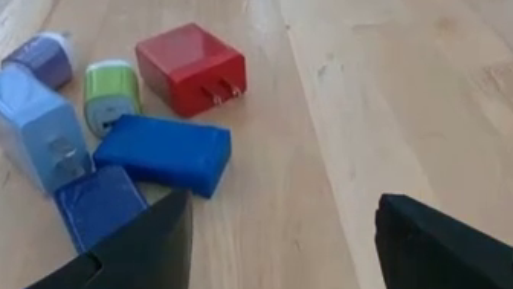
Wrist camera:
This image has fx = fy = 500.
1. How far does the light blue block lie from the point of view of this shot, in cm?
22.3 cm.
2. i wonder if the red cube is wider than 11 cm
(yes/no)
No.
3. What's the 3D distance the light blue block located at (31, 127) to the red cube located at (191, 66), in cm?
9.6 cm.
